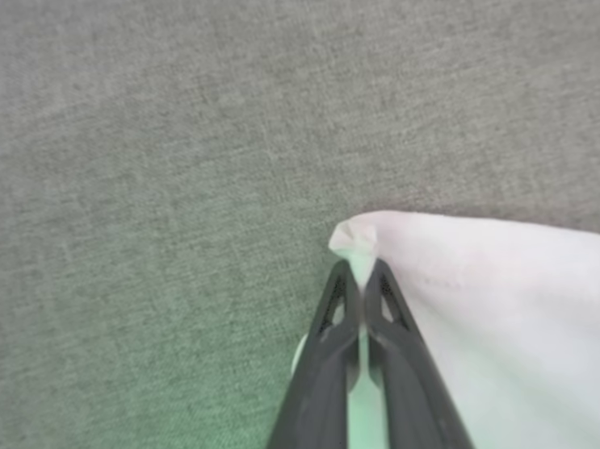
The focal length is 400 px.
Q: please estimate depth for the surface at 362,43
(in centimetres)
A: 12.7 cm
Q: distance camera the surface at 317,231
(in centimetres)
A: 12.7 cm
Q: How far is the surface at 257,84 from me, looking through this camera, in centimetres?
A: 13.0 cm
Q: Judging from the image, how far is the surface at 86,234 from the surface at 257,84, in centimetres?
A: 7.2 cm
